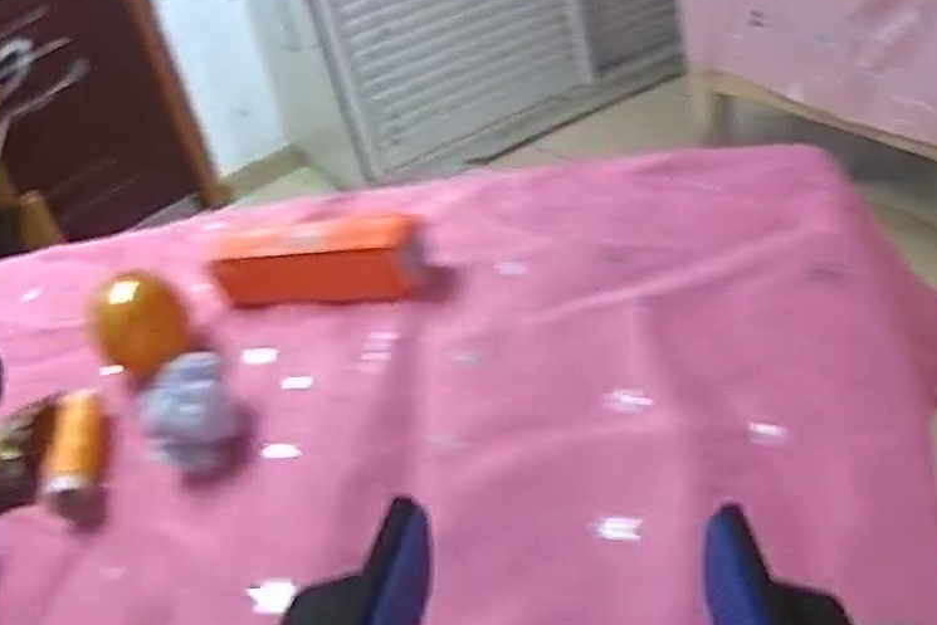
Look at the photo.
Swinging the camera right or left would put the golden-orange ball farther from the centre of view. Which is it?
right
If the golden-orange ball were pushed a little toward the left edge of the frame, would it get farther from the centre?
yes
